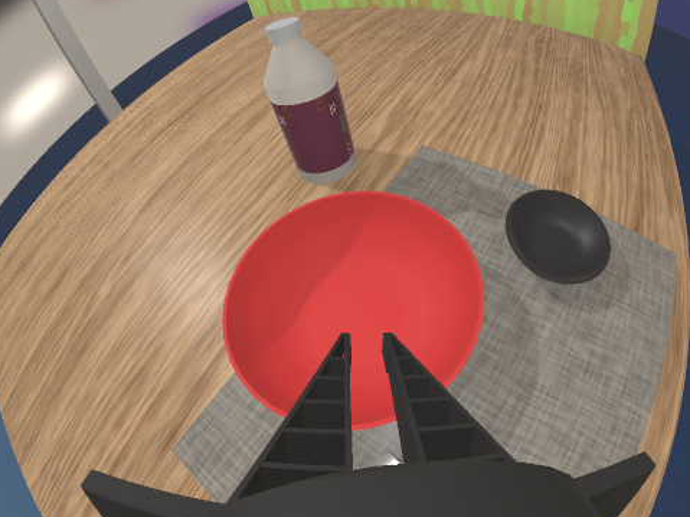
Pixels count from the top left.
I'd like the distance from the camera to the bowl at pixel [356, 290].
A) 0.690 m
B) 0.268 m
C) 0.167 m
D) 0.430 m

B

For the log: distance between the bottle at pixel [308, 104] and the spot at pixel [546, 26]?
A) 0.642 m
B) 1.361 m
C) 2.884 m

A

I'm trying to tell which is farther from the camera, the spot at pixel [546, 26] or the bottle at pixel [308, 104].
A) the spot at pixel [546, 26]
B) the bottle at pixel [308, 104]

A

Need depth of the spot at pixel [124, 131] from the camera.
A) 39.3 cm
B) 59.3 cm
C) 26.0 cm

B

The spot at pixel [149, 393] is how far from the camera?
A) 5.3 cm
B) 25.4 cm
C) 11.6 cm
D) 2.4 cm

B

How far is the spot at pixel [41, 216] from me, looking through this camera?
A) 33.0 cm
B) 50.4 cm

B

